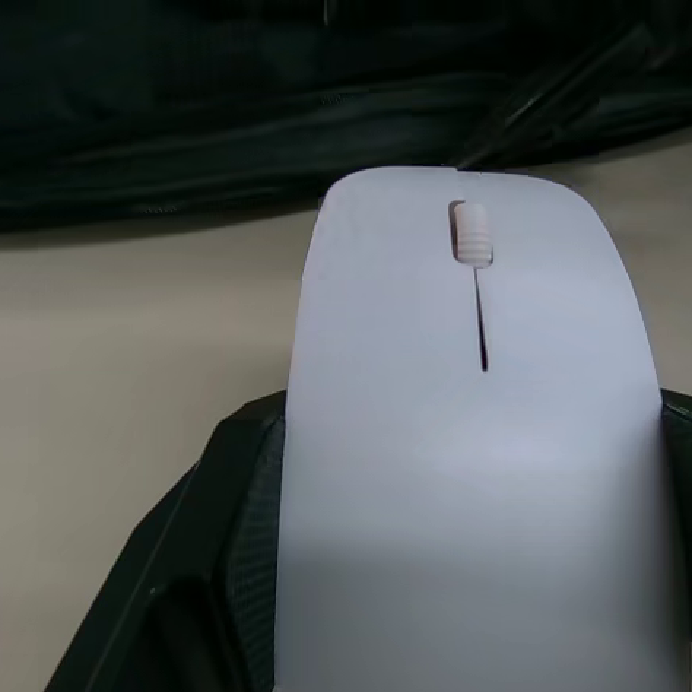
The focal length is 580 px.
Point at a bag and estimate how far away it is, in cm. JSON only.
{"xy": [92, 110], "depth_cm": 18.5}
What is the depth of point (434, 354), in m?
0.081
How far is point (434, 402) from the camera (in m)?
0.078
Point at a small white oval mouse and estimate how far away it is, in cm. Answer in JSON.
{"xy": [478, 540], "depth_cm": 7.1}
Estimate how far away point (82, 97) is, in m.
0.185
